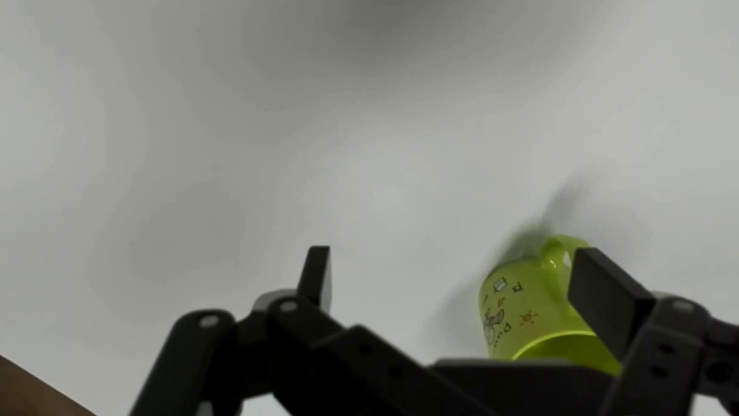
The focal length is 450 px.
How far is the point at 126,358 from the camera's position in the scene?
0.42 meters

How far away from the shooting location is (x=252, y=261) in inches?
14.53

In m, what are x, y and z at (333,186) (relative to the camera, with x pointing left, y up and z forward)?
(0.027, 0.016, 0.339)

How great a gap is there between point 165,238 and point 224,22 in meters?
0.18

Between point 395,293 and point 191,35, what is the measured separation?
0.24 m

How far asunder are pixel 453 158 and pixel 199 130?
0.617 ft

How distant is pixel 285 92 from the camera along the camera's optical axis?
31.7 centimetres

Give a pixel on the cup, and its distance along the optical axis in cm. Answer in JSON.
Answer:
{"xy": [520, 308], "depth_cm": 29.3}

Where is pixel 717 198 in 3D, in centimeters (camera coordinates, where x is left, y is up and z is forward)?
(-24.5, 0.7, 31.6)

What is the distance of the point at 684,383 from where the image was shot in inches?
3.23

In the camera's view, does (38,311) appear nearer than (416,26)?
No

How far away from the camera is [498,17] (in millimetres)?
287

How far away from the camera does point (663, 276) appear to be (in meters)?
0.34

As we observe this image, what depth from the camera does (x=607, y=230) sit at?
333 mm

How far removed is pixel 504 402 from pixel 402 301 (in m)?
0.29

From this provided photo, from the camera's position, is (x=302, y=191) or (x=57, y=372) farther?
(x=57, y=372)

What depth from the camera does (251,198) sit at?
349mm

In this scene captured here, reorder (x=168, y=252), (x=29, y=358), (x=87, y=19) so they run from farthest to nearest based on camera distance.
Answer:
(x=29, y=358), (x=168, y=252), (x=87, y=19)
